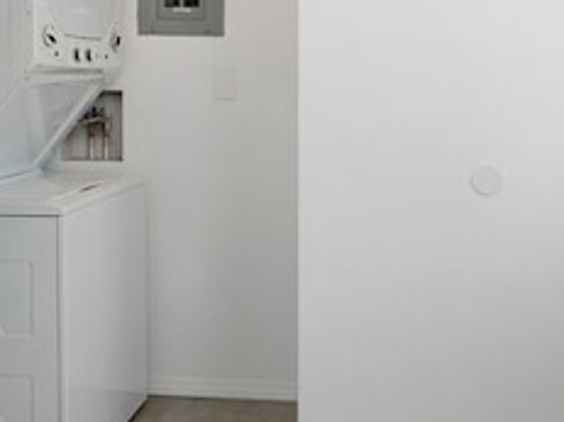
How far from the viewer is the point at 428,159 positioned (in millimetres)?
2056

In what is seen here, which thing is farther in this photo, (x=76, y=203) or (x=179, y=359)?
(x=179, y=359)

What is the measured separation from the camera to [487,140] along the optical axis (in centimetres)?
203

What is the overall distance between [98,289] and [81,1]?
945 mm

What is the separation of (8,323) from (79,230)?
1.06 feet

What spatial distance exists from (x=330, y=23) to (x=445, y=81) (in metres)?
0.36

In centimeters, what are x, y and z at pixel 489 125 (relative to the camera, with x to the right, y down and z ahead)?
(58, -24, 202)

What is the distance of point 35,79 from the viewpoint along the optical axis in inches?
86.7

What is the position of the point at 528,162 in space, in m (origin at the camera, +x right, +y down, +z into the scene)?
(0.68, -0.14, 2.02)

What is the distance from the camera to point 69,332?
2.25 m

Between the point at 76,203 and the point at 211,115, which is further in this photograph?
the point at 211,115

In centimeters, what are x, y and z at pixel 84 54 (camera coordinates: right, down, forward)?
(-66, -53, 242)

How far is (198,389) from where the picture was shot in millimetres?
3011

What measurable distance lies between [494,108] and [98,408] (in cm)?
156

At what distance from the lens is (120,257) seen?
2624 millimetres

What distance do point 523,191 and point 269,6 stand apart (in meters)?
1.24

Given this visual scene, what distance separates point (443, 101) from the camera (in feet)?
6.63

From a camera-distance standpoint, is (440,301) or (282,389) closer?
(440,301)

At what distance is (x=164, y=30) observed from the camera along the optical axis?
9.13ft

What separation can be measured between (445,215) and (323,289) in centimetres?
41

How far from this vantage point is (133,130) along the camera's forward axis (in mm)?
2871
